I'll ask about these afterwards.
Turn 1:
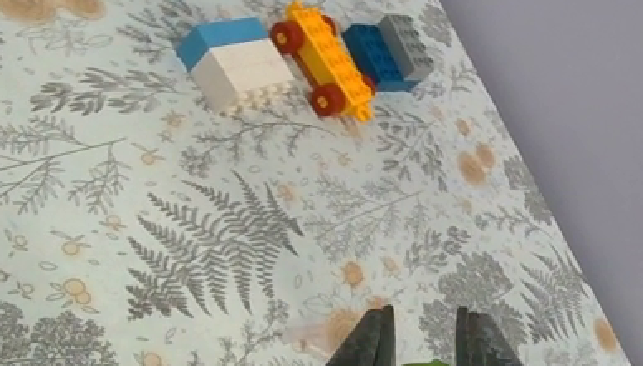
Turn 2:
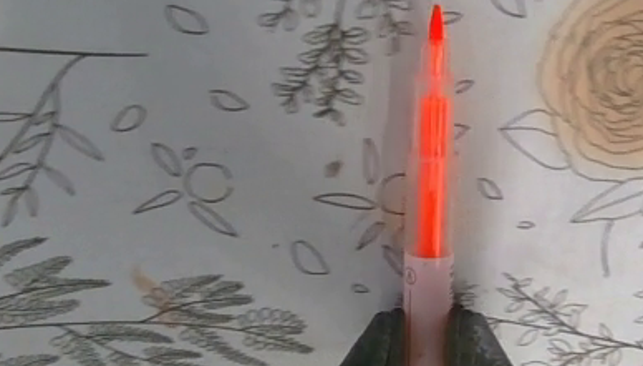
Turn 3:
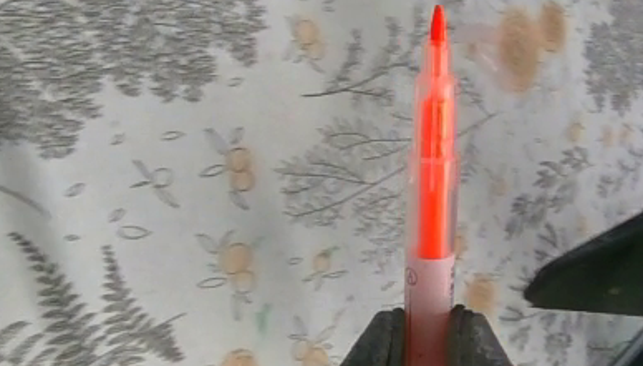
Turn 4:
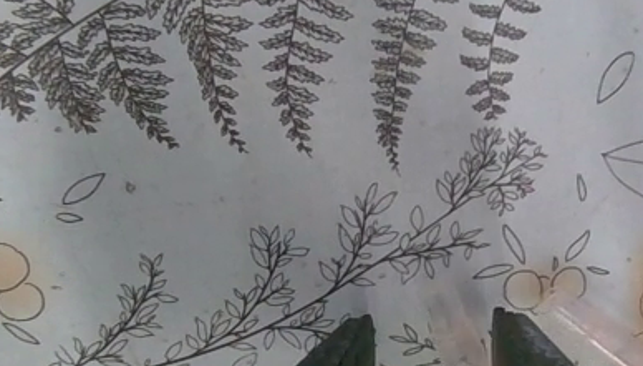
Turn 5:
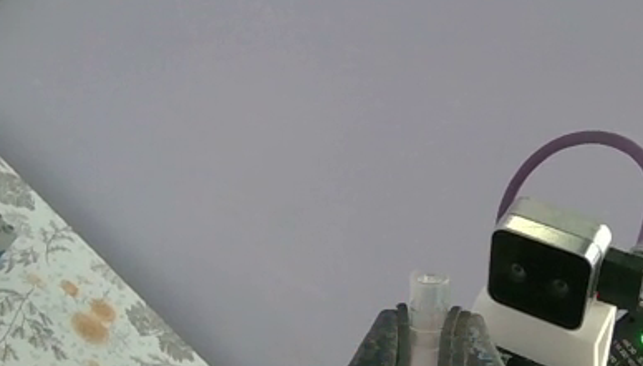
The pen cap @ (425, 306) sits 13.6 cm from the camera.
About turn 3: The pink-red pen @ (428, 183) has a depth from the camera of 13.0 cm.
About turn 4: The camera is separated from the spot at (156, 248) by 14.7 cm.
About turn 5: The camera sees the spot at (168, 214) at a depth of 85.7 cm.
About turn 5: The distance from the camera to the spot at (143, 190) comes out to 86.3 cm.
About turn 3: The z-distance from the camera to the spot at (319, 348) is 30.2 cm.
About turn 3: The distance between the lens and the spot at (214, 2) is 27.0 cm.
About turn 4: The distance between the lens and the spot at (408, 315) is 15.1 cm.
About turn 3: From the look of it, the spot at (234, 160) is 27.5 cm from the camera.
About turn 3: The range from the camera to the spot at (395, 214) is 33.2 cm.
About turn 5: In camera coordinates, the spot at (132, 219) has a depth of 86.8 cm.
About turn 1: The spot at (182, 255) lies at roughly 47.9 cm from the camera.
